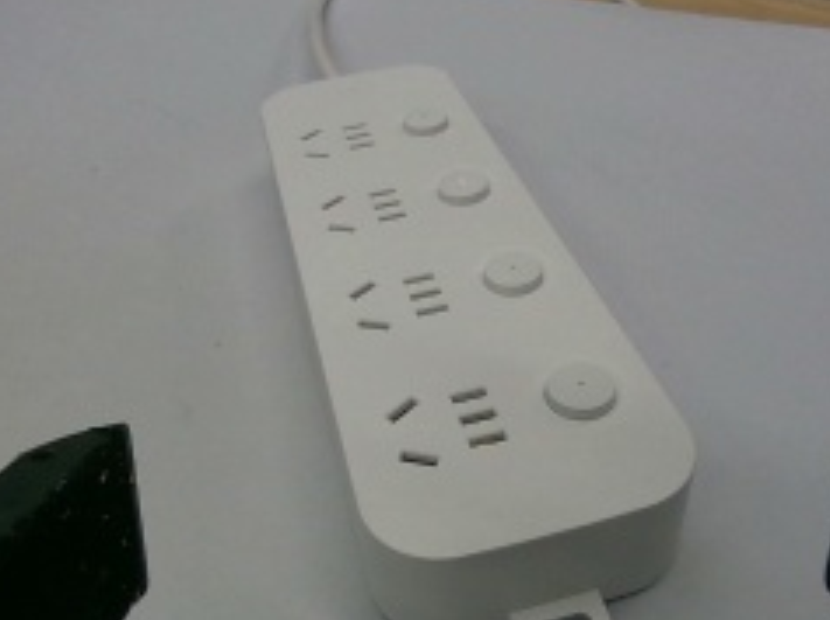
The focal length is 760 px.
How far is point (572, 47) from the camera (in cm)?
35.5
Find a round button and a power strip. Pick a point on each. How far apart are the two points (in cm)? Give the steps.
Round button: pixel (579, 387), depth ≈ 15.8 cm
Power strip: pixel (516, 443), depth ≈ 15.2 cm
Difference in the image plane ≈ 1.8 cm
Depth difference = 15.8 - 15.2 = 0.6 cm
Straight-line distance = √(difference in the image plane² + depth difference²) = √(1.8² + 0.6²) = 1.9 cm
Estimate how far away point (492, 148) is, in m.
0.233
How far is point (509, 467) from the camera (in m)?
0.148
